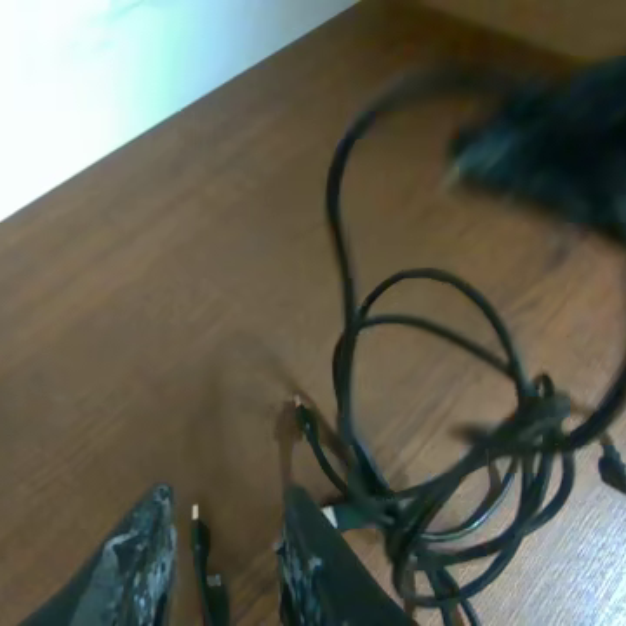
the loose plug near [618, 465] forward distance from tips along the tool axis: 23 cm.
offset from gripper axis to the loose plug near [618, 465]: Right 27 cm, then down 19 cm.
